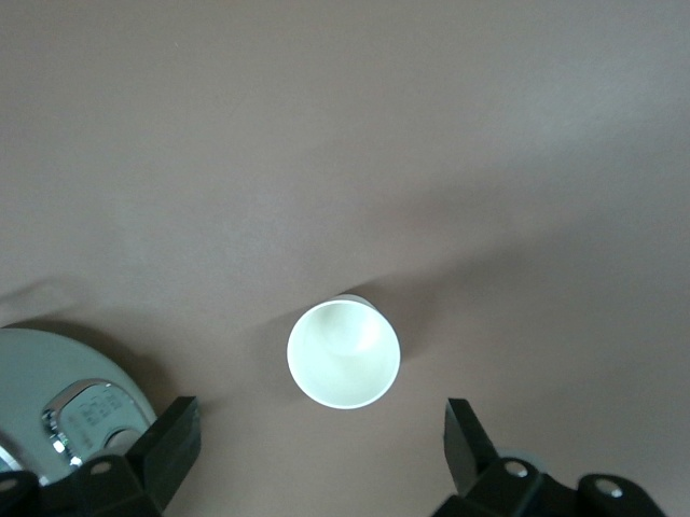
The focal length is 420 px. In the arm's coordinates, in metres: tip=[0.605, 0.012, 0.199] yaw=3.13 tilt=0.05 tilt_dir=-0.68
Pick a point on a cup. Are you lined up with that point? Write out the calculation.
Cup: at (343, 347)
Spot straight below the gripper: (345, 322)
Offset right in the image: about -0.002 m
Offset up in the image: about -0.022 m
Image right, in the arm's axes = (cos(yaw), sin(yaw)) = (cos(3.13), sin(3.13)) = (-1.000, 0.012)
Image up, in the arm's axes = (-sin(yaw), cos(yaw)) = (-0.012, -1.000)
Move = offset right * image right + offset up * image up = -0.002 * (-1.000, 0.012) + (-0.022) * (-0.012, -1.000) = (0.002, 0.022) m
New position = tip + move = (0.605, 0.012) + (0.002, 0.022) = (0.607, 0.034) m
Distance to move = sqrt(0.002^2 + 0.022^2) = 0.022 m
Lined up (within 0.02 m)? 0.022 >= 0.02, so no
